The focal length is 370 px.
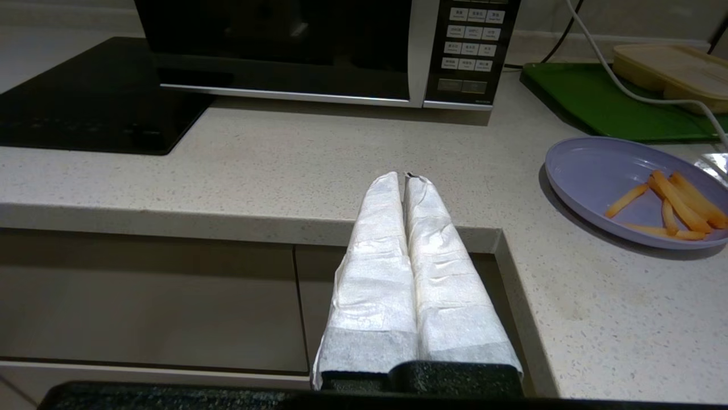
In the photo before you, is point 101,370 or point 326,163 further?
point 101,370

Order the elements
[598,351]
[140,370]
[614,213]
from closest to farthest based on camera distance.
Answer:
[598,351] < [614,213] < [140,370]

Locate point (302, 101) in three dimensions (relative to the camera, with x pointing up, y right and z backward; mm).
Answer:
(161, -97, -563)

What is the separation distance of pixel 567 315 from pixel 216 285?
40.6 centimetres

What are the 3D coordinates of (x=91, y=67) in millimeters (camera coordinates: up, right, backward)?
(244, -485, -641)

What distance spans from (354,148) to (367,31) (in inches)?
5.83

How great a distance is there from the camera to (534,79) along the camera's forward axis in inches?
24.88

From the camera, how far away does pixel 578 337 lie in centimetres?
28.5

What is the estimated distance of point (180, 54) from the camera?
0.496 m

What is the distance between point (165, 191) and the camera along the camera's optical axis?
1.307 feet

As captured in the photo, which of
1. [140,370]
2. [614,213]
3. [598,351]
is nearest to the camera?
[598,351]

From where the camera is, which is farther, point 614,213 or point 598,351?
point 614,213

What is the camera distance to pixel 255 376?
0.643m

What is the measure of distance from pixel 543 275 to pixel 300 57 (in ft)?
1.291

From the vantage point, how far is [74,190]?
0.393 meters

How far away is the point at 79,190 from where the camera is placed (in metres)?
0.393

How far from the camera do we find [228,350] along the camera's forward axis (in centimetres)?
59.9

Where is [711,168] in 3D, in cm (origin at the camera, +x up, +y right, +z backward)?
(4.9, 46.1, -48.3)

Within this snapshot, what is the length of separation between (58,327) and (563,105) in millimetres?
870

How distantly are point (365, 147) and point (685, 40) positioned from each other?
0.844 m

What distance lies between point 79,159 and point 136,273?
0.510 ft

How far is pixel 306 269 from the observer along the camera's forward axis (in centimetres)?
45.0

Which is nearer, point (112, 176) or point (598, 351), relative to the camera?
point (598, 351)
